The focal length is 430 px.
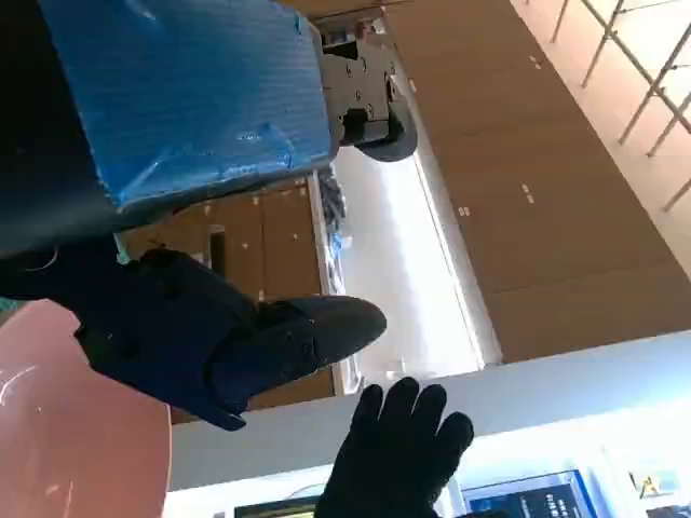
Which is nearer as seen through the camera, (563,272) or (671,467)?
(671,467)

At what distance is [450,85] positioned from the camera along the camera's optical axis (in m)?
2.477

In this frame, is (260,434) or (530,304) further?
(530,304)

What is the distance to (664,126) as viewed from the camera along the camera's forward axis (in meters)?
2.522

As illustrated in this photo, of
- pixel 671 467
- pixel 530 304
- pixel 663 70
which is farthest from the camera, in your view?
pixel 663 70

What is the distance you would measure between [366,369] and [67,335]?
190.7 centimetres

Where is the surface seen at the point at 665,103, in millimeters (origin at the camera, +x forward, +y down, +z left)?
(2489, -943, -1908)

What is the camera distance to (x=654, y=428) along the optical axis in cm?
96.5

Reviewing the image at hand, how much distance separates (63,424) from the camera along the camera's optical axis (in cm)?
27.7

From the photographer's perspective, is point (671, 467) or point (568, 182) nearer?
point (671, 467)

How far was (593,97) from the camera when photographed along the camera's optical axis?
2741 millimetres

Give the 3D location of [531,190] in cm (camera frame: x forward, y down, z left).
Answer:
(201.8, -34.2, -89.8)

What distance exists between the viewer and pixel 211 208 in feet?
7.544

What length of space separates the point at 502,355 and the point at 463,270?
17.83 inches

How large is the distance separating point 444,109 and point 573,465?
1929 millimetres

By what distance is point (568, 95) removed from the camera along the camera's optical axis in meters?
2.298

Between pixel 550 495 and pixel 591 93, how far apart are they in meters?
2.700

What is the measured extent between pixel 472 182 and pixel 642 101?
140.0cm

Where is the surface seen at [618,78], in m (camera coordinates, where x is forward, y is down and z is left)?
(2.722, -1.193, -1.779)

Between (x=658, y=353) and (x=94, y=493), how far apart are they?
1.158 meters

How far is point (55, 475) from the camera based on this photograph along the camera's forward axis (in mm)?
266

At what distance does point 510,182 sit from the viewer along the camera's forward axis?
206.0cm

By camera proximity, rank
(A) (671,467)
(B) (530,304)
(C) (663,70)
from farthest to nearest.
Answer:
(C) (663,70) → (B) (530,304) → (A) (671,467)
